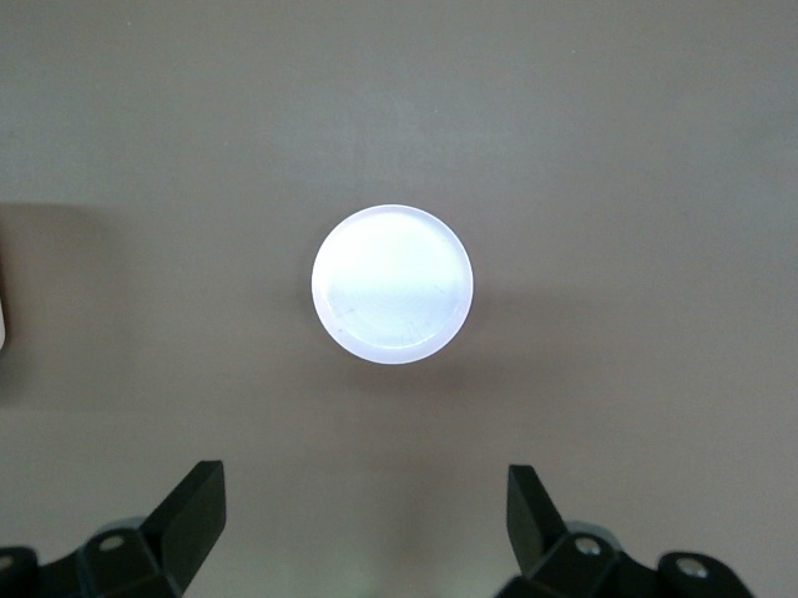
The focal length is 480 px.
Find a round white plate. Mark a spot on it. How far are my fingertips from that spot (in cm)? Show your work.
Where the fingertips would meet: pixel (370, 476), depth ~ 16.4 cm
Round white plate: pixel (392, 283), depth ~ 56.4 cm
Forward = object depth - fingertip depth = 56.4 - 16.4 = 40.0 cm
Right of the fingertips ~ -0.1 cm
Down from the fingertips ~ -8.0 cm
Distance = sqrt(forward**2 + right**2 + down**2) = sqrt(40.0**2 + (-0.1)**2 + (-8.0)**2) = 40.8 cm
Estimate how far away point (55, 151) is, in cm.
55.5
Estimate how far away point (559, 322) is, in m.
0.574
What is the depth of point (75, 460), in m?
0.627
